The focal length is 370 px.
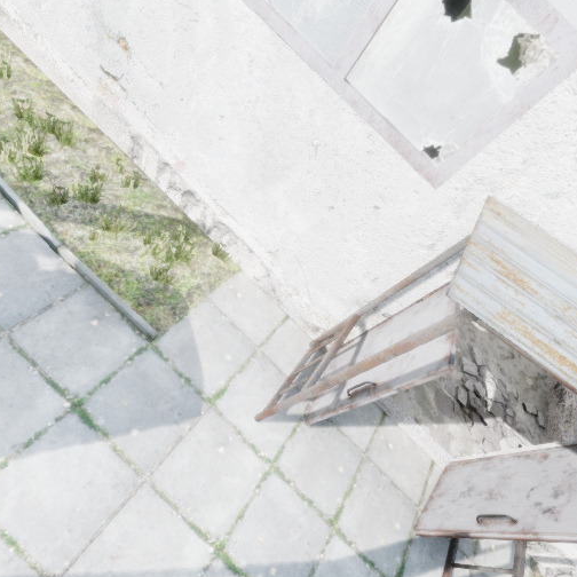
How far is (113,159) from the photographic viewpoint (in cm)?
520

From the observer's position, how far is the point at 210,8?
11.8 ft

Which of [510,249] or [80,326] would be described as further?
[80,326]

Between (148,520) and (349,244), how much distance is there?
348 centimetres

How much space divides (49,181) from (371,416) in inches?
211

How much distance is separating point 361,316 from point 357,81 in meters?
8.88

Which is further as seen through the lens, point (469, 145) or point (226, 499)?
point (226, 499)

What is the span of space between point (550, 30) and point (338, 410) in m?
3.59

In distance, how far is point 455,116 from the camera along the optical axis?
33.5 feet

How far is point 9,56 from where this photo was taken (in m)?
4.98

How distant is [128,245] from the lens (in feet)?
15.2

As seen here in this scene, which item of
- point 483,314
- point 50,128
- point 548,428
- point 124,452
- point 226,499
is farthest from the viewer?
point 548,428

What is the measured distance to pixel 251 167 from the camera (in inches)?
172

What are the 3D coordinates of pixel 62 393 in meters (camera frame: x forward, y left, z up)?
(3.46, 2.25, -1.04)

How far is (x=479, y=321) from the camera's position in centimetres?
221

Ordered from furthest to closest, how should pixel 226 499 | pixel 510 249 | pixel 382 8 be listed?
1. pixel 226 499
2. pixel 382 8
3. pixel 510 249

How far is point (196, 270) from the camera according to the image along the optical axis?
4983 millimetres

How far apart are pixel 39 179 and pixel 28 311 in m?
1.82

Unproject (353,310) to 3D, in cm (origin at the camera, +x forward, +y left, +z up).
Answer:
(473, -81, -29)

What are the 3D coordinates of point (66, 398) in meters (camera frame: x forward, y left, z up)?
(3.46, 2.20, -1.10)

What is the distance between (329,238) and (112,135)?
3.61 meters

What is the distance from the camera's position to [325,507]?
4.27m

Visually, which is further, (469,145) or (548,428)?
(548,428)
